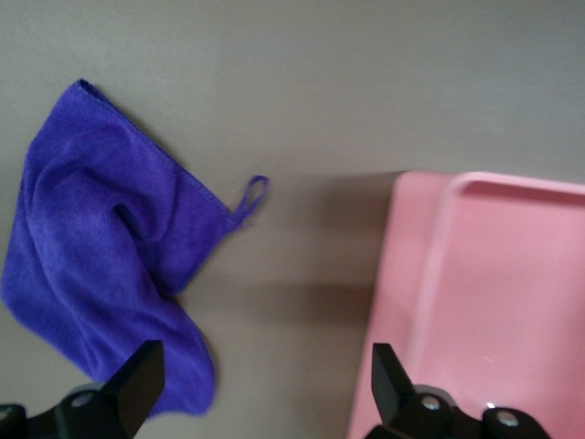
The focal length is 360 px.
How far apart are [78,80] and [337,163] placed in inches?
7.27

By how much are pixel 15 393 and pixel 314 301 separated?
266 mm

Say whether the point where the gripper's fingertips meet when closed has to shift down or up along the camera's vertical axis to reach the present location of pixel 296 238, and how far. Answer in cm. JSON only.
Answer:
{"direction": "up", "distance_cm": 4.6}

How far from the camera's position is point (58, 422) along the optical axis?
9.7cm

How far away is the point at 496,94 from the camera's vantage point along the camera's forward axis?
0.850 feet

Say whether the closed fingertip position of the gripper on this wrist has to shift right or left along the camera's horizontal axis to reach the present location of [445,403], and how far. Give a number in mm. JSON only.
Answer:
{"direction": "right", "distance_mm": 55}

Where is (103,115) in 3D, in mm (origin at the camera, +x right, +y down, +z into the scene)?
(-130, -72, 239)

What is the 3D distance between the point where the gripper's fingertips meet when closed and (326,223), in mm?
131

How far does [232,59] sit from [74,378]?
290 millimetres

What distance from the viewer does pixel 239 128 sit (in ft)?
0.838

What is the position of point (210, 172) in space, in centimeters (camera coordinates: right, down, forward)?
(-6.2, -3.6, 26.2)

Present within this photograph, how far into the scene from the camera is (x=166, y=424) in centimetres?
31.3

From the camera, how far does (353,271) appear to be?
0.286 meters

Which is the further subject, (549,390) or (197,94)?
(549,390)

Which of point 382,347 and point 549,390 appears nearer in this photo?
point 382,347

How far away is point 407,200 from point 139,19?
21.8 centimetres

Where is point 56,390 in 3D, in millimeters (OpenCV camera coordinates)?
(-204, 145, 300)

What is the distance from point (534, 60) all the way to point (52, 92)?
344 mm

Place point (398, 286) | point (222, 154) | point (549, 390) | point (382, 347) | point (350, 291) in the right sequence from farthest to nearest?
point (549, 390) > point (350, 291) > point (222, 154) > point (398, 286) > point (382, 347)

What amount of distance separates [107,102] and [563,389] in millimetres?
450

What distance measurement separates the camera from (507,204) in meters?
0.279

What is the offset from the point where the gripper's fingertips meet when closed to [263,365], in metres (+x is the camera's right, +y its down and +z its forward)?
(-0.016, 0.064, 0.139)

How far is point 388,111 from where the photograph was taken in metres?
0.258

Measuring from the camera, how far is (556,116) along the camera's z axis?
0.870ft

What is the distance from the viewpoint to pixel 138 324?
273mm

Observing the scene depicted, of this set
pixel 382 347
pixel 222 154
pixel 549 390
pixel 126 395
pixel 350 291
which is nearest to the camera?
pixel 126 395

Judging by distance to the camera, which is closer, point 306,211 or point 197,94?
point 197,94
